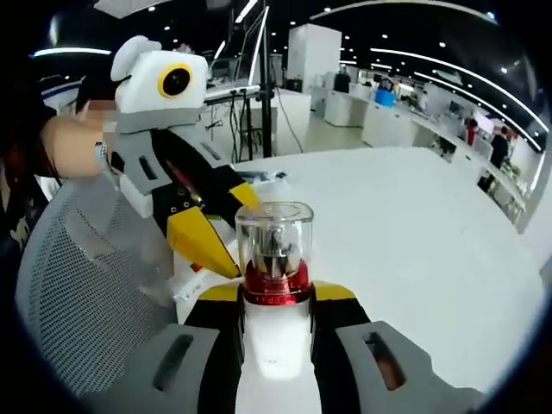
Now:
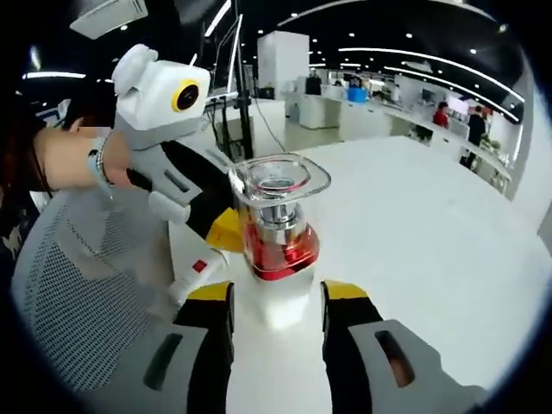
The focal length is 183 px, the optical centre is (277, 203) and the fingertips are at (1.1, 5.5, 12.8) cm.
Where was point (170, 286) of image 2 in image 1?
[168, 280]
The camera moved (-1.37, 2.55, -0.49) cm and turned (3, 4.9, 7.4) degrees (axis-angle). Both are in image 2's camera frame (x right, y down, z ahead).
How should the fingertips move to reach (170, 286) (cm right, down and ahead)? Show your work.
In image 1: (168, 280)
Lens distortion: too large to triangulate
Depth ≈ 17.0 cm
Right of the camera ≈ -12.5 cm
Down from the camera ≈ 9.7 cm
From the fingertips = (right, down, depth) - fingertips = (-12.5, 9.7, 17.0) - (1.1, 5.5, 12.8) = (-13.6, 4.2, 4.2) cm
Would closing now pinch that exact spot? no
